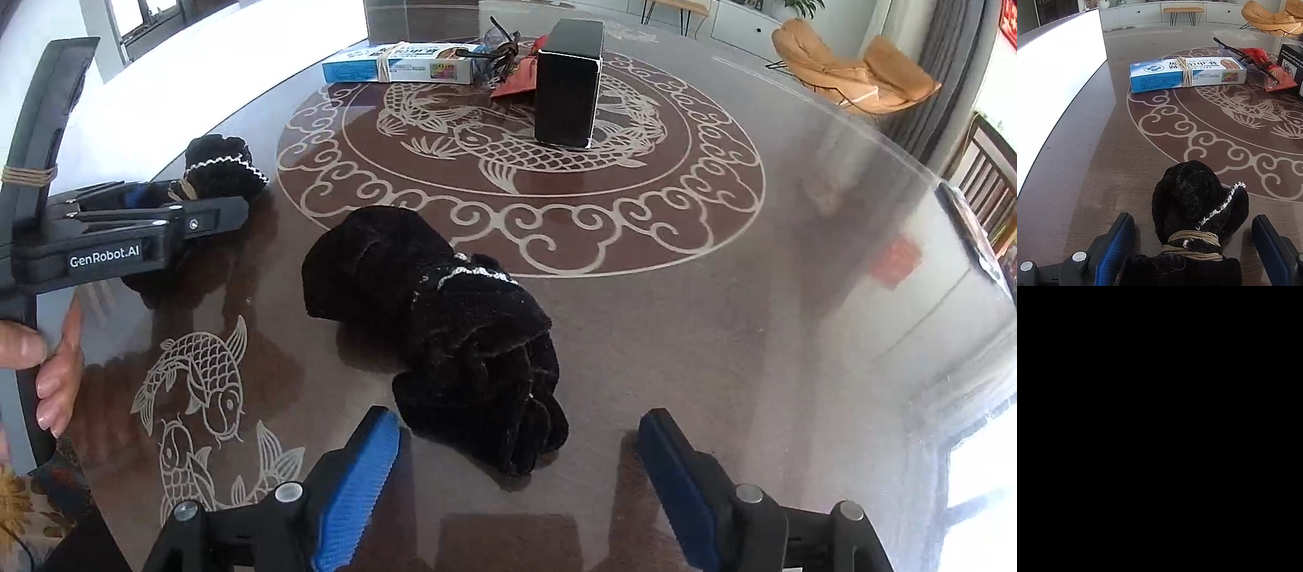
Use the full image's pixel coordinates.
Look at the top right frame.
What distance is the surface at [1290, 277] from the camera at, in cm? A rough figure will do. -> around 5 cm
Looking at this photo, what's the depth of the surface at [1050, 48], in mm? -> around 179 mm
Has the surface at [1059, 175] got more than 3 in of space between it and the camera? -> yep
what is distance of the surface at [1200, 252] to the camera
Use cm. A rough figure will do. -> around 8 cm
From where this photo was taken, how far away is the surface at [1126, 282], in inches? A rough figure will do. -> around 3 in
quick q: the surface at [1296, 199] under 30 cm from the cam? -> yep
